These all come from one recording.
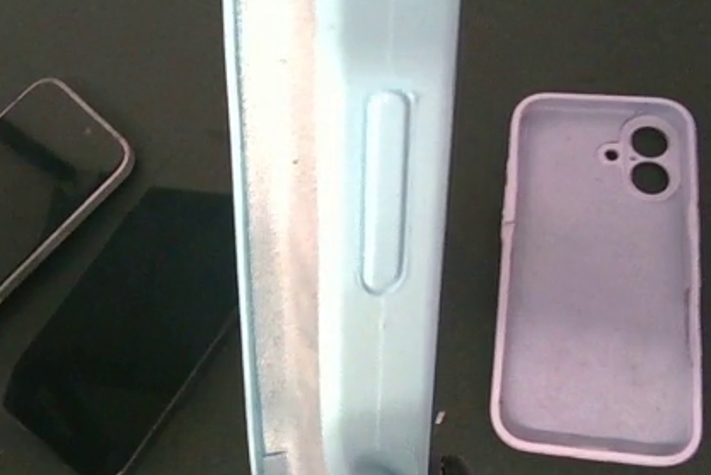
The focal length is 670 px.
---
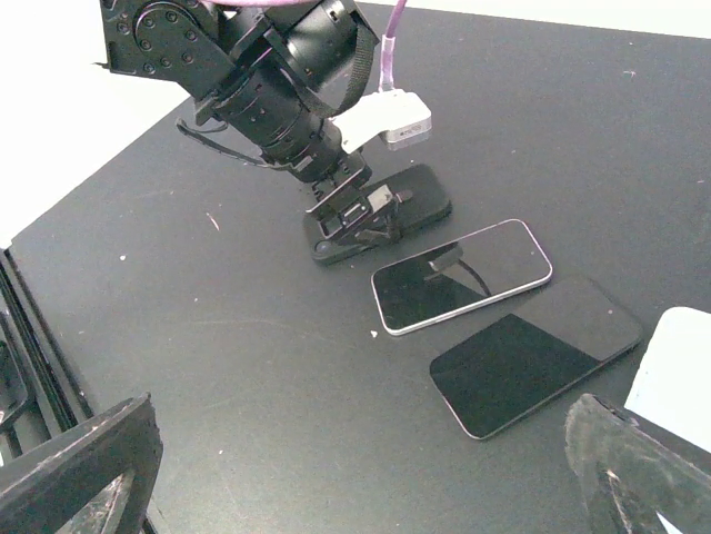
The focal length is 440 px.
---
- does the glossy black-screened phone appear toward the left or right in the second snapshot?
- Right.
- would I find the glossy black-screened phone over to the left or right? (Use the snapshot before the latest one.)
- Left.
